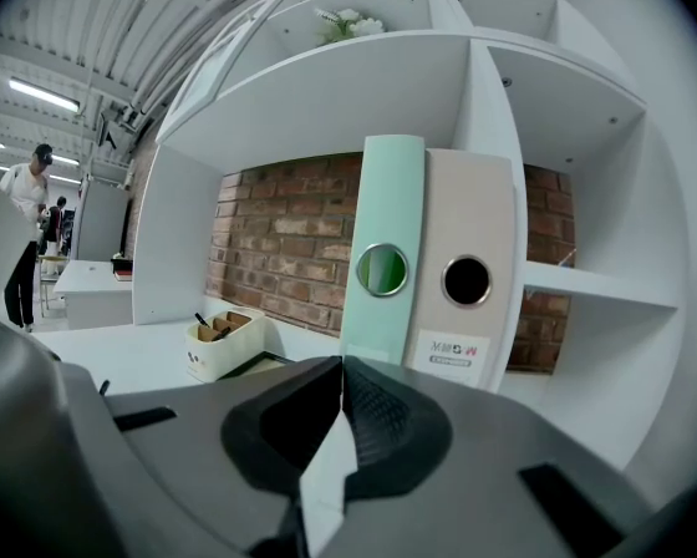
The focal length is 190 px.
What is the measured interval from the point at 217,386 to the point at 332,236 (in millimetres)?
437

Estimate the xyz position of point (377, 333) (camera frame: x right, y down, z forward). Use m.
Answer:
(0.017, 0.031, 0.107)

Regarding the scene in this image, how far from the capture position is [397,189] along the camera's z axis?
3.87 inches

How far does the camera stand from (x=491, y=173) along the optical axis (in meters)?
0.089

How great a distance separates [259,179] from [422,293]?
0.663 meters

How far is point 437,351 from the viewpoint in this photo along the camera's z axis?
10.1 centimetres

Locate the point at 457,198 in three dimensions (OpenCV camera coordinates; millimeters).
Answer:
(64, -46, 96)

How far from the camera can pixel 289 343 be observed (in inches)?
16.64

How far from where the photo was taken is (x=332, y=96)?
0.720 feet

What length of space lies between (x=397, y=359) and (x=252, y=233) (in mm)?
606

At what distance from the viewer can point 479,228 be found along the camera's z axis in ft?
0.306

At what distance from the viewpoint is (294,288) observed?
509 mm

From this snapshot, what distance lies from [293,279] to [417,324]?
44.9 centimetres

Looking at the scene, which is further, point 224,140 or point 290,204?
point 290,204

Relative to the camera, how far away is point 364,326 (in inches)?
4.43

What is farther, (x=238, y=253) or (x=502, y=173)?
(x=238, y=253)

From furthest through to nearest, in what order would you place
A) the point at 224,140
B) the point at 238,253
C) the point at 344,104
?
the point at 238,253
the point at 224,140
the point at 344,104
